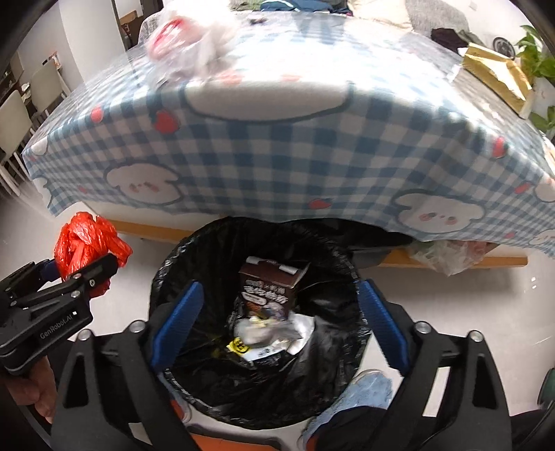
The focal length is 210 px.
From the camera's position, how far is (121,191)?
21.8 centimetres

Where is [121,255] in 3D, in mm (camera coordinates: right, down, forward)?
(-136, 25, 142)

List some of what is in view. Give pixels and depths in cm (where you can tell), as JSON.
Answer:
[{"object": "gold packet", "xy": [496, 72]}, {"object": "bin", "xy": [256, 322], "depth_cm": 38.4}, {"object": "brown carton", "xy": [269, 289], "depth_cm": 33.4}, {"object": "tabletop", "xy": [277, 146], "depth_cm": 14.5}]

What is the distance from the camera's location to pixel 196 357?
10.11 inches

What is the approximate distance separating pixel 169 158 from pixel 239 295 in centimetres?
28.0

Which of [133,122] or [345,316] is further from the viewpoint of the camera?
[345,316]

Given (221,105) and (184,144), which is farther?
(184,144)

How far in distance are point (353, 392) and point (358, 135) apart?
0.48 m

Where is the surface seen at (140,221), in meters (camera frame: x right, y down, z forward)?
(-0.299, -0.009, 0.378)

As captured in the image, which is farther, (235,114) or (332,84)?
(235,114)

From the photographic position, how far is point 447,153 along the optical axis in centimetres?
12.0

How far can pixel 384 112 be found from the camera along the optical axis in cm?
10.5

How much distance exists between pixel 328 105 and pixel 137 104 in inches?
5.33

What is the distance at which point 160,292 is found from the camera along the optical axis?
243mm

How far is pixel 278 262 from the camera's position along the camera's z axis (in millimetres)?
334

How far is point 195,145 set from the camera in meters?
0.15

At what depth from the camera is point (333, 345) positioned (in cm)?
25.5

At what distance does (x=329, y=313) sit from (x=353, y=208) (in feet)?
0.61
